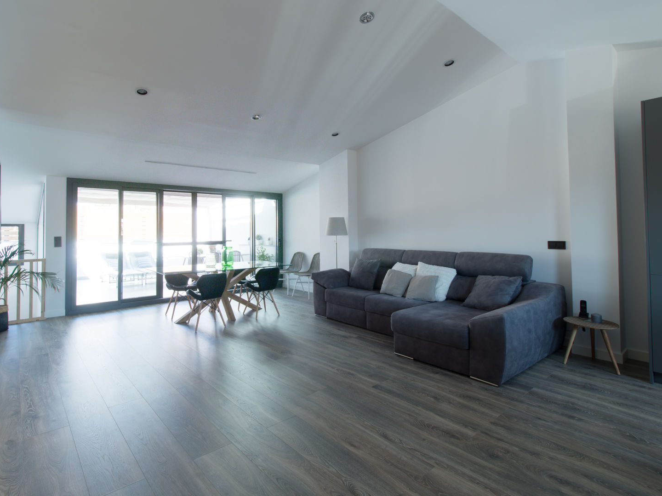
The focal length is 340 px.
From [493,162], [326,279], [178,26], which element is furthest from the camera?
[326,279]

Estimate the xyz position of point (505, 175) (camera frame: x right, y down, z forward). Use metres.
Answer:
(2.06, -0.86, 4.11)

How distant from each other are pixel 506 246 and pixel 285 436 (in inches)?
132

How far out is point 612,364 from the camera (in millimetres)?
3199

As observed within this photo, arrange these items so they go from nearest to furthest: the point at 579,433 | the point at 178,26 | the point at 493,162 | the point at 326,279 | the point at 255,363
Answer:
the point at 579,433 → the point at 178,26 → the point at 255,363 → the point at 493,162 → the point at 326,279

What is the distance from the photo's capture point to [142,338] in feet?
13.1

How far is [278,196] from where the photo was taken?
8011mm

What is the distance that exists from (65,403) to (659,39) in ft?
18.8

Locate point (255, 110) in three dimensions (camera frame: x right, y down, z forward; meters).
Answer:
(-0.92, -1.66, 4.03)

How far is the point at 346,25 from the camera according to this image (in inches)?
117

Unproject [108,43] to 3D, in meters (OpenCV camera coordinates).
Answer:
(-1.81, -1.66, 2.65)

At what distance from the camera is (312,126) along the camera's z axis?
471 centimetres

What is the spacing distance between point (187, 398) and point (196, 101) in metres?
2.98

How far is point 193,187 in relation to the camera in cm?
665

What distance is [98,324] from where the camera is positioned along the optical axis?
462cm

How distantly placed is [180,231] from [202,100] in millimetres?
3540

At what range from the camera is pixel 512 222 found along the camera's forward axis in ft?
13.3

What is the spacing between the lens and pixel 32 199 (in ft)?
19.1

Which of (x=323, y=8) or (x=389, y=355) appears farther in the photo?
(x=389, y=355)

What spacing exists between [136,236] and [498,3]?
612 cm

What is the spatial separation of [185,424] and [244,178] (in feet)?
17.2

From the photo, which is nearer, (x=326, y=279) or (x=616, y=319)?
(x=616, y=319)

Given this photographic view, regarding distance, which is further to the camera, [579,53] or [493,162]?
[493,162]
